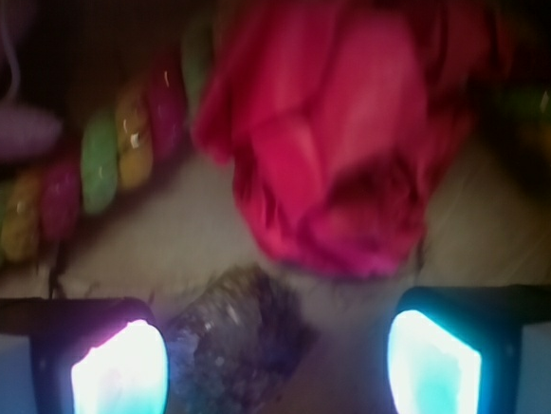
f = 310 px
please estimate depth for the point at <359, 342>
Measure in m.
around 0.085 m
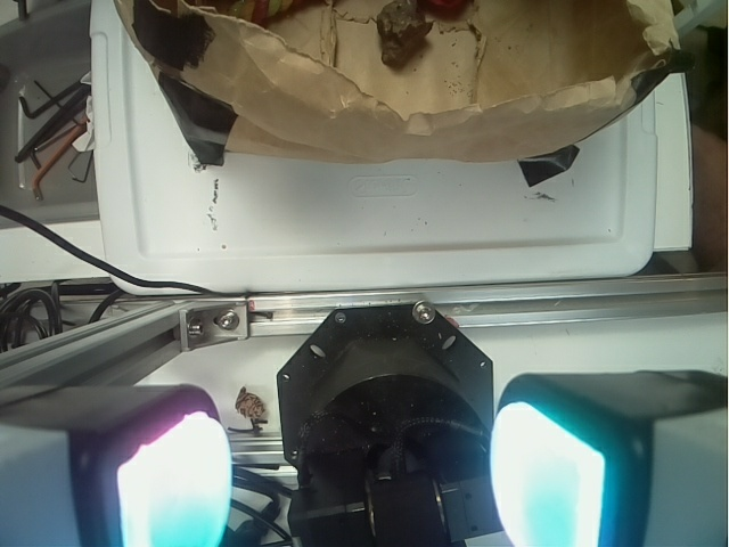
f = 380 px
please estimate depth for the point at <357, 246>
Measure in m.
around 0.251 m
